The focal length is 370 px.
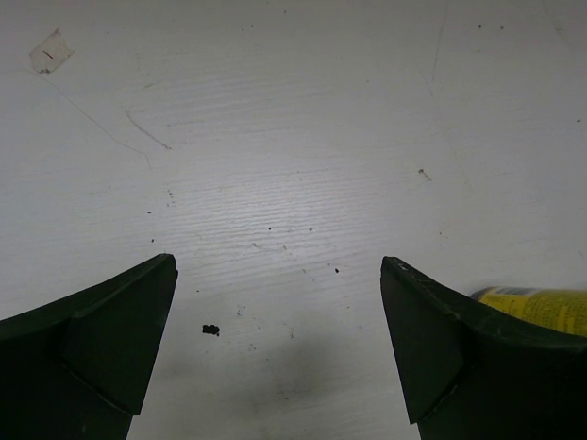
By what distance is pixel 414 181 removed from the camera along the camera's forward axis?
0.257 m

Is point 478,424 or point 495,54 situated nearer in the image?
point 478,424

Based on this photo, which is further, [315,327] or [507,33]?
[507,33]

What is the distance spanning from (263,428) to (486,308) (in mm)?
172

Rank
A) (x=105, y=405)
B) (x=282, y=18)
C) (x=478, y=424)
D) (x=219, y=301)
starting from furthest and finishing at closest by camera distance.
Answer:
(x=282, y=18)
(x=219, y=301)
(x=105, y=405)
(x=478, y=424)

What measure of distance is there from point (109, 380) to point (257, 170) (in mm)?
170

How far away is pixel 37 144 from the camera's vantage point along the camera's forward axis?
0.767ft

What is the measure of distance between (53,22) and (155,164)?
0.416 ft

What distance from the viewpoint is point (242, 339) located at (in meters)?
0.224

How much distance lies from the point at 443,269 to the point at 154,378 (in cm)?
19.3

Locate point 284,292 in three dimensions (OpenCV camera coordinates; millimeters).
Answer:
(-6, 45, 232)

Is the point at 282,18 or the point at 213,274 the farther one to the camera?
the point at 282,18

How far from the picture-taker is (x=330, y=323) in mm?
231

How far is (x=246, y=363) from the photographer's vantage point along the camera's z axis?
22.1cm

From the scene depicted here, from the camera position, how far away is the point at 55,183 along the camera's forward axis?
0.230 meters

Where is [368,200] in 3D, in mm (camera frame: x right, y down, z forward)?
(50, -13, 250)

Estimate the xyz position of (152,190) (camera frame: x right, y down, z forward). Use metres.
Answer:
(-0.090, -0.019, 0.236)

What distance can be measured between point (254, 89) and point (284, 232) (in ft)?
0.338

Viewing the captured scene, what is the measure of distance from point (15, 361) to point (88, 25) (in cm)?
26.6

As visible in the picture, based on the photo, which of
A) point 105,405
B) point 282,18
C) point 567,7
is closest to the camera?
point 105,405

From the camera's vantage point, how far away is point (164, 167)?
9.44 inches

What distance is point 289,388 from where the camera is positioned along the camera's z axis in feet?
0.725

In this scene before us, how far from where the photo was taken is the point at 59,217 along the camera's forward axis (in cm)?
22.6
